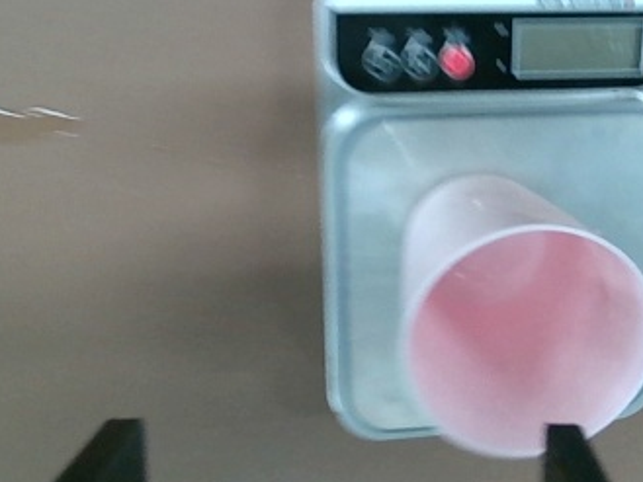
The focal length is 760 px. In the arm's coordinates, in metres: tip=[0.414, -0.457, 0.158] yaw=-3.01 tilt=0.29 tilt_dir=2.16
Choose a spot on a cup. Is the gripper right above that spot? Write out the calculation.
Cup: pixel (526, 324)
Going straight down, the gripper lands at: (316, 171)
Error right in the image ~ 0.081 m
Error up in the image ~ -0.055 m
Image right, in the arm's axes = (cos(yaw), sin(yaw)) = (cos(-3.01), sin(-3.01)) = (-0.991, -0.131)
Image up, in the arm's axes = (-sin(yaw), cos(yaw)) = (0.131, -0.991)
Move = error right * image right + error up * image up = 0.081 * (-0.991, -0.131) + (-0.055) * (0.131, -0.991) = (-0.087, 0.044) m
Target = tip + move = (0.414, -0.457) + (-0.087, 0.044) = (0.327, -0.413) m
Distance to move = sqrt((-0.087)**2 + 0.044**2) = 0.097 m
Lined up (within 0.02 m)? 0.097 >= 0.02, so no
